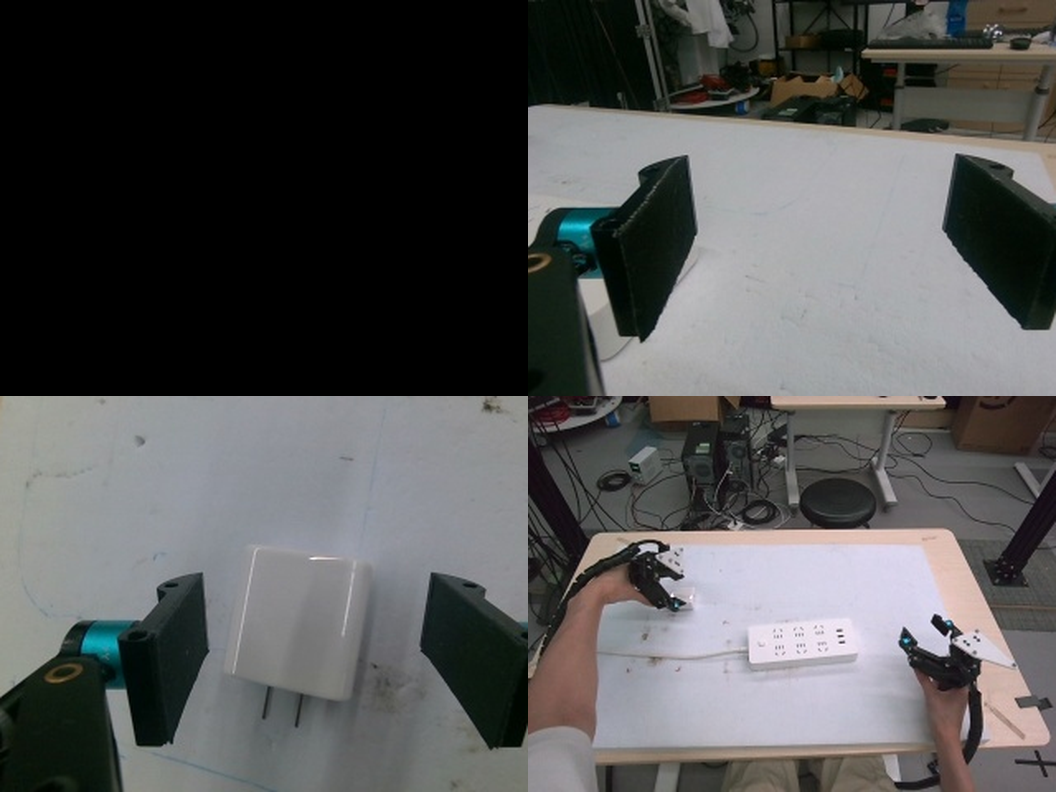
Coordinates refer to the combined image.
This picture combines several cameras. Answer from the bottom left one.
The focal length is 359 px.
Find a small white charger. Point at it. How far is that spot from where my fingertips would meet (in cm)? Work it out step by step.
Where the fingertips would meet: at (316, 613), depth ≈ 11.2 cm
Small white charger: at (301, 620), depth ≈ 12.6 cm
Ahead = object depth − fingertip depth = 12.6 − 11.2 = 1.4 cm
Right of the fingertips ≈ -0.4 cm
Down from the fingertips ≈ 0.3 cm
Straight-line distance = √(ahead² + right² + down²) = √(1.4² + (-0.4)² + 0.3²) = 1.5 cm
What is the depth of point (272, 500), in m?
0.158
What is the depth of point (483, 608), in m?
0.083
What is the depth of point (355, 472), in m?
0.150
